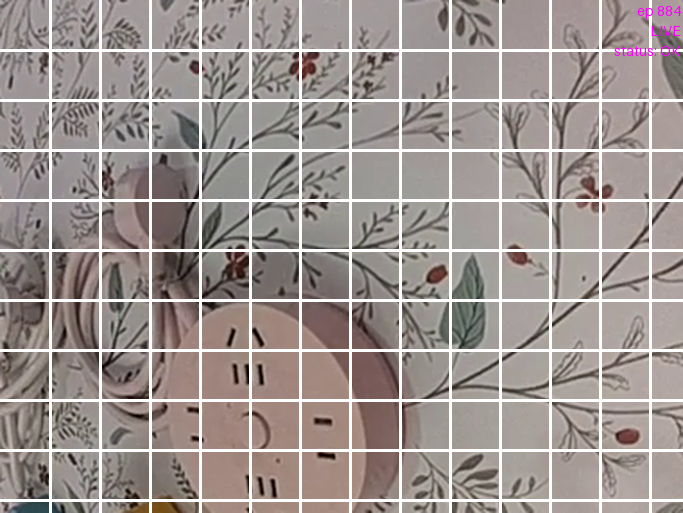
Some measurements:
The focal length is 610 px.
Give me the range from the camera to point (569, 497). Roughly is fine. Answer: About 0.19 m.
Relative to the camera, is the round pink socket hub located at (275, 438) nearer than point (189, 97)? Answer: Yes.
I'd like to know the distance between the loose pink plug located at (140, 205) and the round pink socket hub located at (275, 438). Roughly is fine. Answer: About 0.11 m.
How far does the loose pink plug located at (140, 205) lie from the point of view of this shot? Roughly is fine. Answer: About 0.25 m.
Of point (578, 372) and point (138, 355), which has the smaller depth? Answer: Point (578, 372).
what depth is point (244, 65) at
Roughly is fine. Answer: About 0.26 m.
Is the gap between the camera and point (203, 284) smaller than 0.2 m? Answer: No.
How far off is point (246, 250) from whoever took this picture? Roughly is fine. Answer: About 0.26 m.
